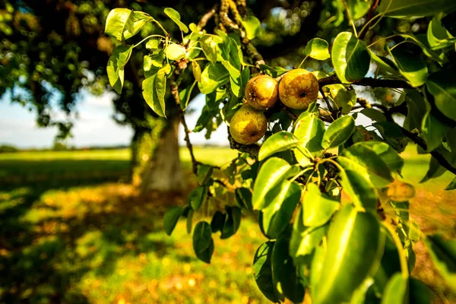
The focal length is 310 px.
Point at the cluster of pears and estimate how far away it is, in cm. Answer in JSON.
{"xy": [267, 97], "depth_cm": 45.9}
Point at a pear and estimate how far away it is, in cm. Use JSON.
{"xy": [299, 89], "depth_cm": 43.2}
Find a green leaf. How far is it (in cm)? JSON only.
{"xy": [280, 207], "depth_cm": 32.7}
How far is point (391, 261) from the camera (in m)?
0.28
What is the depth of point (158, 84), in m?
0.44
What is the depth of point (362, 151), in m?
0.33
